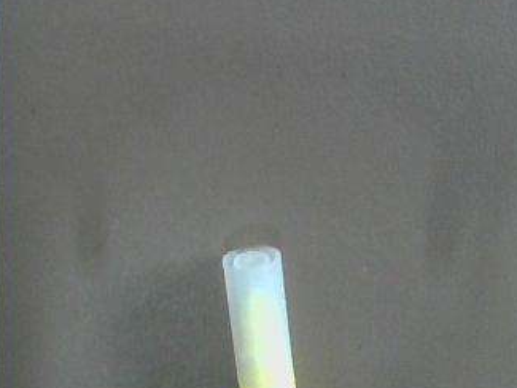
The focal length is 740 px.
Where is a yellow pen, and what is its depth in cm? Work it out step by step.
Pixel: (253, 272)
Endpoints: (238, 372), (292, 366)
Apparent size = sqrt((292 - 238)**2 + (372 - 366)**2) = 54 px
True size ~ 1.5 cm
Depth = focal length * true size / apparent size = 740 * 1.5 / 54 = 20.6 cm
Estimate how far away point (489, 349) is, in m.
0.208
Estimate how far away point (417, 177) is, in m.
0.199
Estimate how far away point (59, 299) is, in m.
0.206
